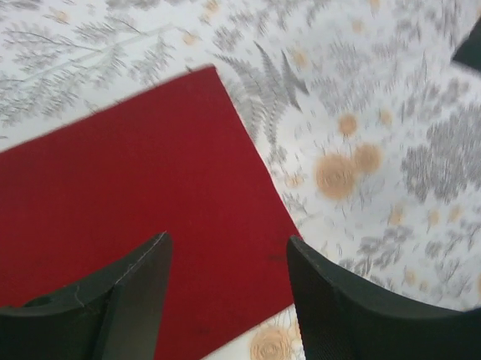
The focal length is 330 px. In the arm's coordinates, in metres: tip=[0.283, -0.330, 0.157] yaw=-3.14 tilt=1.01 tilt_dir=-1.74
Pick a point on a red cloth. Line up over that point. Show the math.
Red cloth: at (62, 204)
Going straight down, the gripper lands at: (189, 241)
Gap right in the picture ≈ -0.096 m
Gap up in the picture ≈ 0.027 m
Picture right, in the arm's axes = (cos(yaw), sin(yaw)) = (cos(-3.14), sin(-3.14)) = (-1.000, -0.002)
Picture up, in the arm's axes = (-sin(yaw), cos(yaw)) = (0.002, -1.000)
Move = gap right × picture right + gap up × picture up = -0.096 × (-1.000, -0.002) + 0.027 × (0.002, -1.000) = (0.096, -0.027) m
New position = tip + move = (0.283, -0.330) + (0.096, -0.027) = (0.379, -0.357) m
Distance to move = √(0.096² + (-0.027)²) = 0.100 m
Lined up to begin with (within 0.02 m)? 0.100 ≥ 0.02, so no
